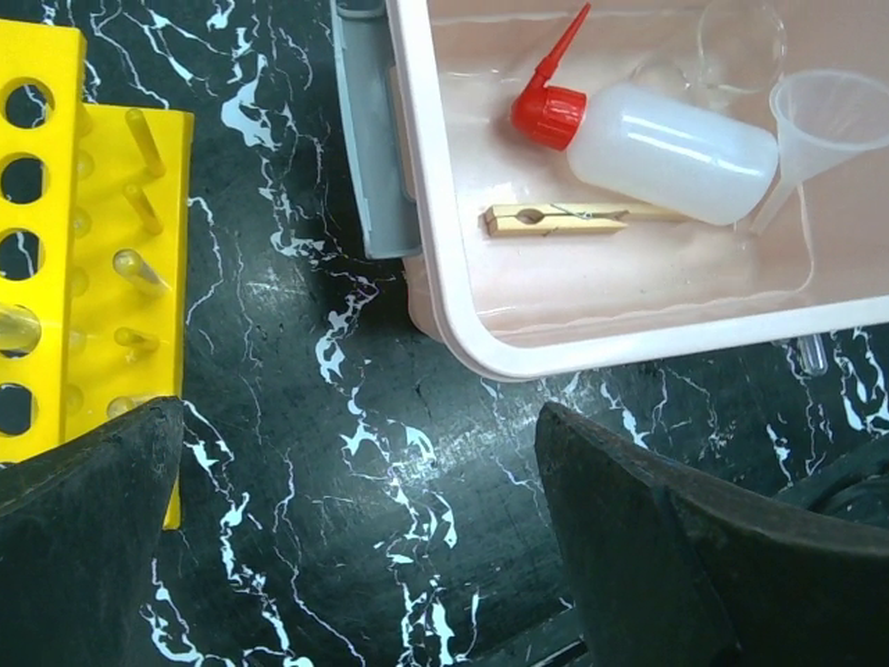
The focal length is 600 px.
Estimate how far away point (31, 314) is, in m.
0.242
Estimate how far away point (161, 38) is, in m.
0.348
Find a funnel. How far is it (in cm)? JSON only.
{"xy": [845, 117], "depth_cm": 34.6}
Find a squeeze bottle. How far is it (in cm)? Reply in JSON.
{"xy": [660, 152], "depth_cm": 33.9}
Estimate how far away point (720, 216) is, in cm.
35.3
